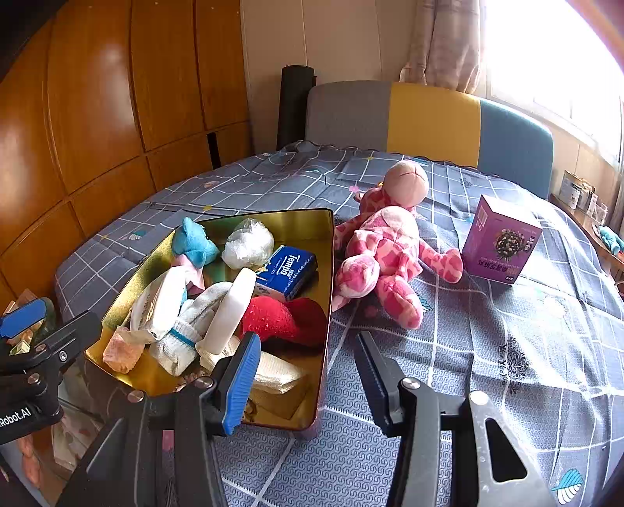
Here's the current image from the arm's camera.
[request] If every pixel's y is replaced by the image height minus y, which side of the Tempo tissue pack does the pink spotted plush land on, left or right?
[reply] Right
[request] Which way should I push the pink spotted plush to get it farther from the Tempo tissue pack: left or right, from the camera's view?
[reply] Right
